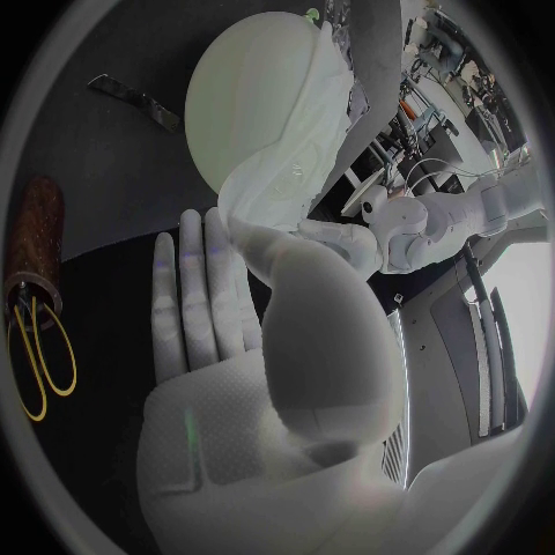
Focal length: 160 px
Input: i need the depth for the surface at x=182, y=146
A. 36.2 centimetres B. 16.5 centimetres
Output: B
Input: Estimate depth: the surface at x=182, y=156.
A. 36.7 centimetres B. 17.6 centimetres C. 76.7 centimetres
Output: B
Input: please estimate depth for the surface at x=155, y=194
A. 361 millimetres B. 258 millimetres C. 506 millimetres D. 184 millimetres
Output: D
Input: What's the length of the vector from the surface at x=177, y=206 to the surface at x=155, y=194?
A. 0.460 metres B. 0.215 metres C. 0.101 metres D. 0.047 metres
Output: D
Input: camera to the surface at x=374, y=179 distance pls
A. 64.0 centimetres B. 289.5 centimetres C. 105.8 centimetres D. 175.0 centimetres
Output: C
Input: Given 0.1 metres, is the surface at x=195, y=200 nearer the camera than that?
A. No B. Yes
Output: A
